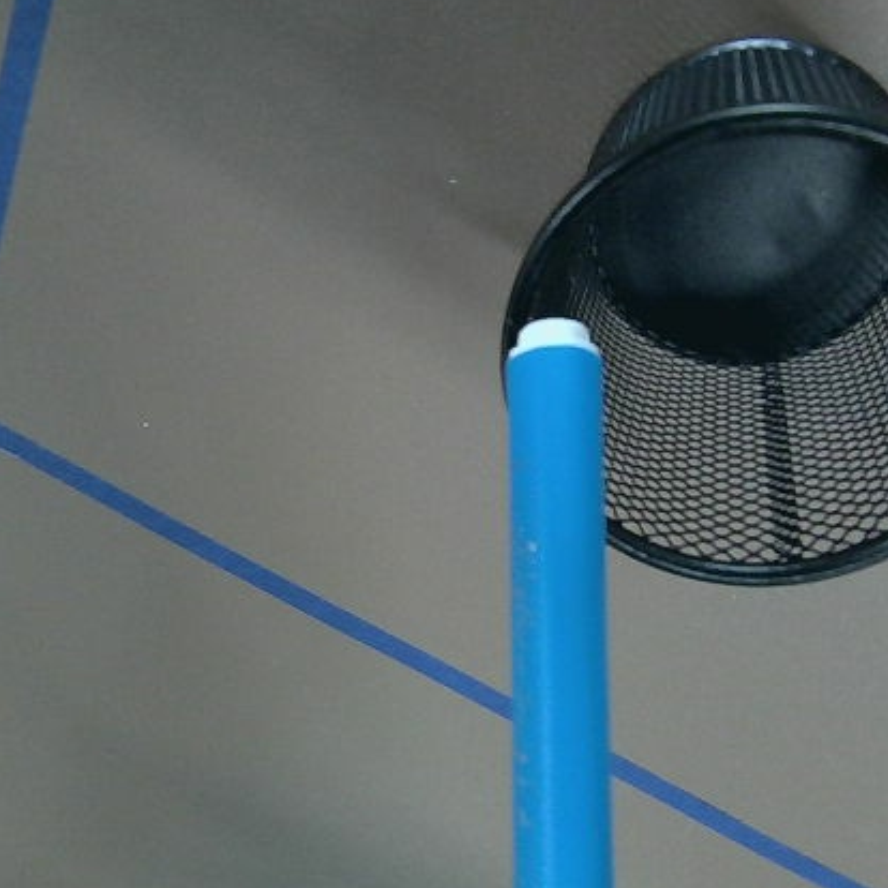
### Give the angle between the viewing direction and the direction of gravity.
32°

